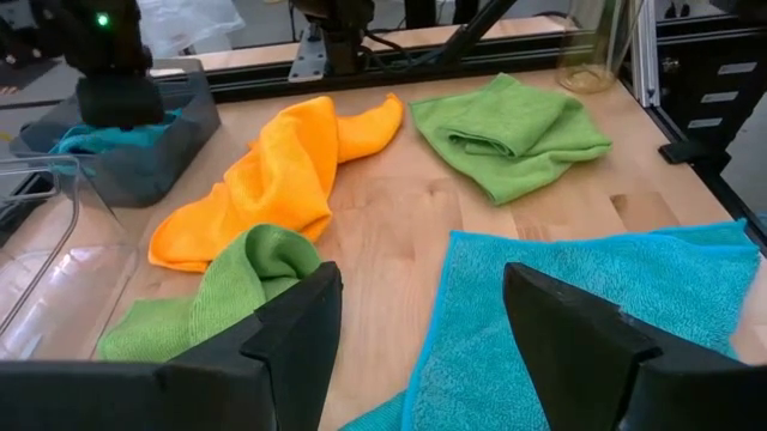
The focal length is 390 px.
to line up with the gripper, the teal towel seen at [86, 139] should go in the frame to the right.
The horizontal direction the teal towel seen at [86, 139] must move in the image to reach the green towel seen at [509, 132] is right.
